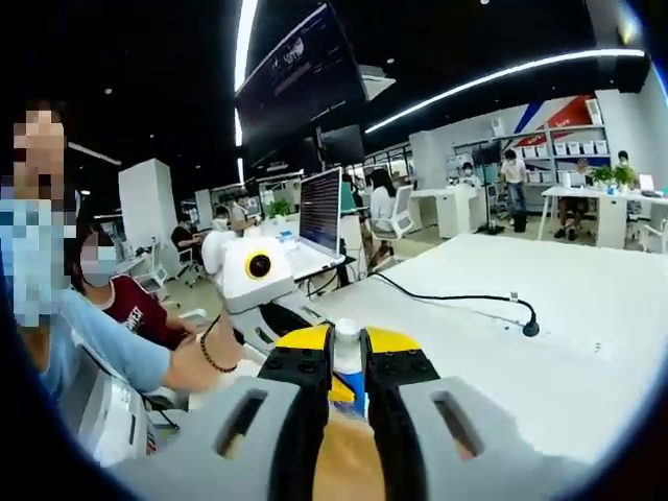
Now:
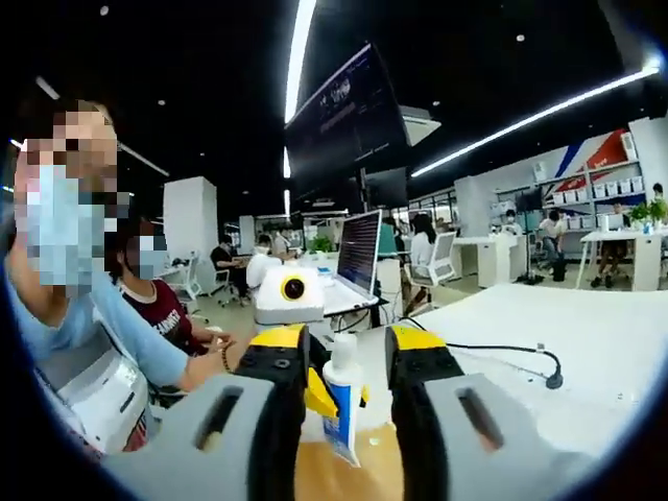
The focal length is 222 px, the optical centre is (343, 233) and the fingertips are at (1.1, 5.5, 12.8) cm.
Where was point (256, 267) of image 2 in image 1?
[212, 247]
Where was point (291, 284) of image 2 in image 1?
[256, 261]
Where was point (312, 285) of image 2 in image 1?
[278, 259]
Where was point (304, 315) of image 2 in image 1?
[274, 292]
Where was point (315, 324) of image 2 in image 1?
[288, 296]
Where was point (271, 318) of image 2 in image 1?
[242, 304]
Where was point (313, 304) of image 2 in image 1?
[281, 277]
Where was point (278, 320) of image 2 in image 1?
[249, 305]
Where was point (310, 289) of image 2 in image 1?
[276, 263]
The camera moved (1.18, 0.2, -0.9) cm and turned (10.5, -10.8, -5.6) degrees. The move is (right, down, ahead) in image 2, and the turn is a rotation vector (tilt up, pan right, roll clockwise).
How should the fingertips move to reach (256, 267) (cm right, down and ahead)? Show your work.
Same point in image 1: (212, 247)
Lens distortion: too large to triangulate
Depth ≈ 23.4 cm
Right of the camera ≈ -9.9 cm
Down from the camera ≈ 3.9 cm
Offset = (right, down, depth) - fingertips = (-9.9, 3.9, 23.4) - (1.1, 5.5, 12.8) = (-11.0, -1.6, 10.6) cm
Between the fingers? no
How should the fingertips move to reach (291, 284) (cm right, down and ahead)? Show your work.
Same point in image 1: (256, 261)
Lens distortion: too large to triangulate
Depth ≈ 22.2 cm
Right of the camera ≈ -5.4 cm
Down from the camera ≈ 5.3 cm
Offset = (right, down, depth) - fingertips = (-5.4, 5.3, 22.2) - (1.1, 5.5, 12.8) = (-6.5, -0.2, 9.4) cm
Between the fingers? no
